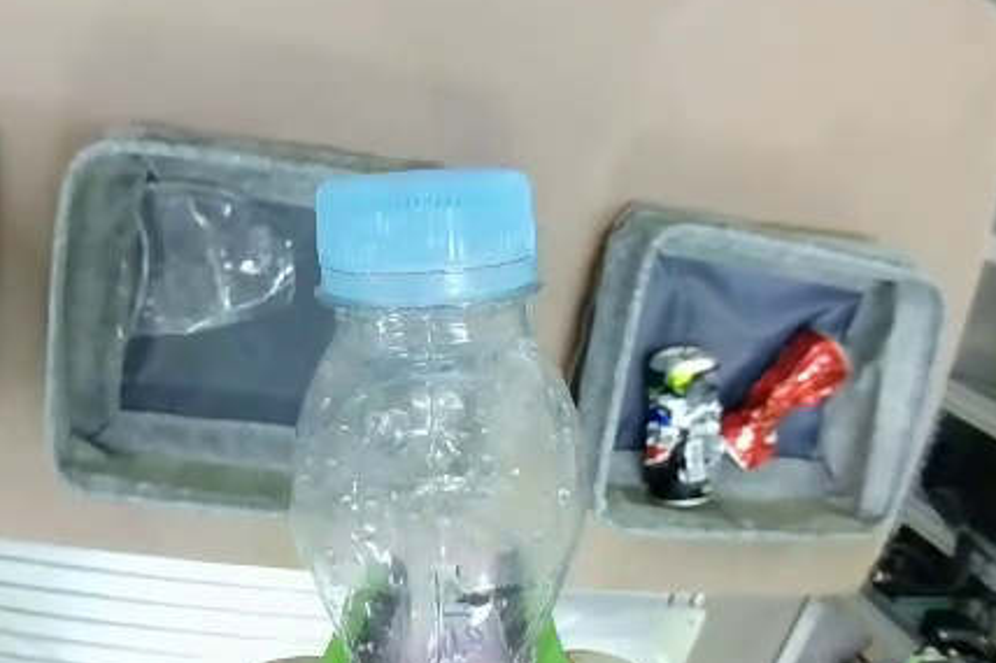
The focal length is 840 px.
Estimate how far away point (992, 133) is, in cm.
62.2
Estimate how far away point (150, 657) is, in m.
0.816
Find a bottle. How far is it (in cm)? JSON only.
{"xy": [438, 501], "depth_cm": 10.2}
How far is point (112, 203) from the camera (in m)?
0.486
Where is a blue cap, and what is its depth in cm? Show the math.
Pixel: (417, 238)
Endpoints: (317, 246), (533, 230)
Size in pixels = sqrt((533 - 317)^2 + (246 - 230)^2) = 217 px
Physical size: about 2.8 cm
Depth = focal length * physical size / size in pixels = 840 * 2.8 / 217 = 10.8 cm
